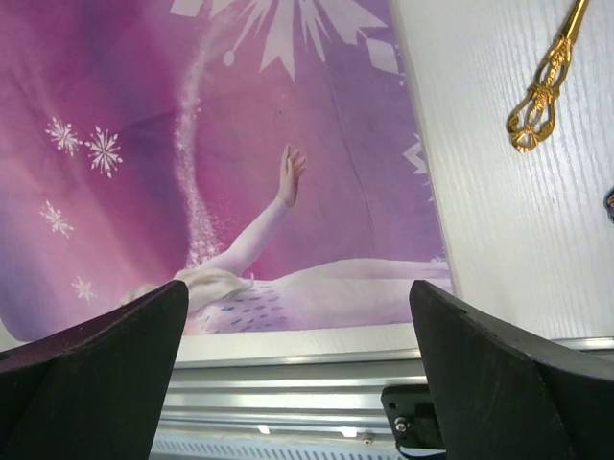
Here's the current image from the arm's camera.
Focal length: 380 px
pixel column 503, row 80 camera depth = 21.9 cm.
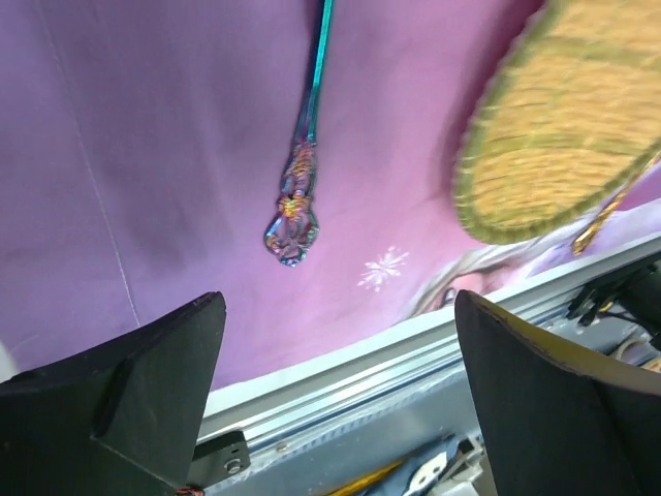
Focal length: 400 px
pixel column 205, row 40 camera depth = 11.0 cm.
